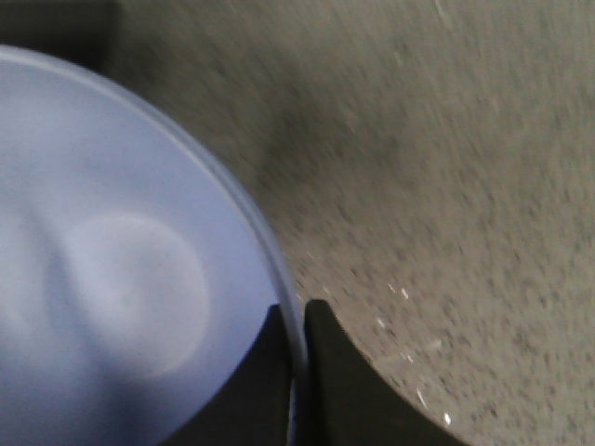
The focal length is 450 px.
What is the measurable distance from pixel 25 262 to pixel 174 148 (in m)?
0.069

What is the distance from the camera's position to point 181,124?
0.910ft

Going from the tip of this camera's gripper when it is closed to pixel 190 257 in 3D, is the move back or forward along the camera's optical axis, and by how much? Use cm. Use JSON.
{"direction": "forward", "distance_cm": 2.8}

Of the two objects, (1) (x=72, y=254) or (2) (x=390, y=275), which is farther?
(2) (x=390, y=275)

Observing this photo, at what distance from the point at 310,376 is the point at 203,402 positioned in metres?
0.065

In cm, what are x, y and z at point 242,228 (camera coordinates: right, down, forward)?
(-1.6, 0.4, 12.7)

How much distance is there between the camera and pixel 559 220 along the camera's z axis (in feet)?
0.805

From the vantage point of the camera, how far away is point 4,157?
133mm

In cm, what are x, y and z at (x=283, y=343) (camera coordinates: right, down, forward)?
(-0.4, 2.6, 9.2)

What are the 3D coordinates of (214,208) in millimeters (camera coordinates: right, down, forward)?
(-25, -1, 131)

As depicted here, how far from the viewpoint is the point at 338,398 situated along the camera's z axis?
73mm

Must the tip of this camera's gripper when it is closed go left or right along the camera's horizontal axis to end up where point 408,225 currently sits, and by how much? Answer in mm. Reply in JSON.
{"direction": "right", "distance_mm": 59}

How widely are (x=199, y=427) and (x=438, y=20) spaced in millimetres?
272

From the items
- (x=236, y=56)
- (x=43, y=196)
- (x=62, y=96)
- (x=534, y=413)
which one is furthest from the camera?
(x=236, y=56)

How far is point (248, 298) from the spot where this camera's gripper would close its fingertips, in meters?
0.025

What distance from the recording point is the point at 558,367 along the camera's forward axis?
0.234m

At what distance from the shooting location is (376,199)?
25.6 cm

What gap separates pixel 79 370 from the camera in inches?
5.88

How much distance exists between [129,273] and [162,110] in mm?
159

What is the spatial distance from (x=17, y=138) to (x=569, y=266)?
252 millimetres

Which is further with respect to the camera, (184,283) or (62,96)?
(184,283)

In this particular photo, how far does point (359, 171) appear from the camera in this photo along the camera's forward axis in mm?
260

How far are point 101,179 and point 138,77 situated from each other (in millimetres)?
172

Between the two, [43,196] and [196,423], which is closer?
[196,423]

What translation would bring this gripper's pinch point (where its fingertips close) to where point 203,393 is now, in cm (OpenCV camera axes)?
(-3.1, 2.4, 2.6)

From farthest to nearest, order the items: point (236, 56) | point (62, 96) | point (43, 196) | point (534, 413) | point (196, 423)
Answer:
point (236, 56), point (534, 413), point (43, 196), point (62, 96), point (196, 423)

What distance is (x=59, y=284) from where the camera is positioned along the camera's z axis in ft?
0.492
